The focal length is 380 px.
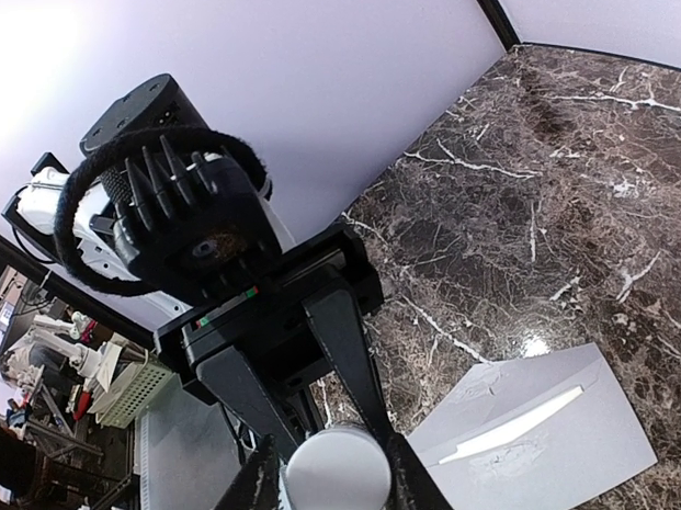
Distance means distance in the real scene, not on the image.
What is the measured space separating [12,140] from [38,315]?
30.52 inches

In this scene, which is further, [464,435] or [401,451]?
[464,435]

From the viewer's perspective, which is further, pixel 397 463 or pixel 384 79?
pixel 384 79

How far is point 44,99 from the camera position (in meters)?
0.451

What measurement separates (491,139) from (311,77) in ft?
1.046

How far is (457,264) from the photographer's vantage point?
17.82 inches

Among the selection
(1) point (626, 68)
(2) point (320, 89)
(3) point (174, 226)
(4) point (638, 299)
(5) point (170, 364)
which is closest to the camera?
(3) point (174, 226)

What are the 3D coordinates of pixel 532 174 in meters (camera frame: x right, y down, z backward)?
(0.253, -0.106, -0.445)

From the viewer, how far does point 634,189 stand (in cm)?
33.1

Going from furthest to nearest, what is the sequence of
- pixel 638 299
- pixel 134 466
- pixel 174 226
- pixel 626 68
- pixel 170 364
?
pixel 134 466
pixel 626 68
pixel 638 299
pixel 170 364
pixel 174 226

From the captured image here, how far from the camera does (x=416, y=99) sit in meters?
0.681

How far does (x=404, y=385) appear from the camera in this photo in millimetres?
405

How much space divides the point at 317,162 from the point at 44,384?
3.436m

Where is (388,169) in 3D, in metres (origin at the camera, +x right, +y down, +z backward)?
(0.089, -0.157, -0.677)

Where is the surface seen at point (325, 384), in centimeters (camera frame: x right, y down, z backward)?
(-2.0, 17.2, -48.1)

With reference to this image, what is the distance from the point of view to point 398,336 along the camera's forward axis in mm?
452

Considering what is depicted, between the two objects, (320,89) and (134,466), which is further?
(134,466)

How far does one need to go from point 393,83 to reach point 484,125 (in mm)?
196

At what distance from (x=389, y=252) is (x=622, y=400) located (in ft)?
1.220

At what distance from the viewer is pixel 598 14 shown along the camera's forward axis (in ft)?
1.389

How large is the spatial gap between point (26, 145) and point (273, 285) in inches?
25.01

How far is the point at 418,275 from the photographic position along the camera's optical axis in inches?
19.16

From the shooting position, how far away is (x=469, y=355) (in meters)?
0.373
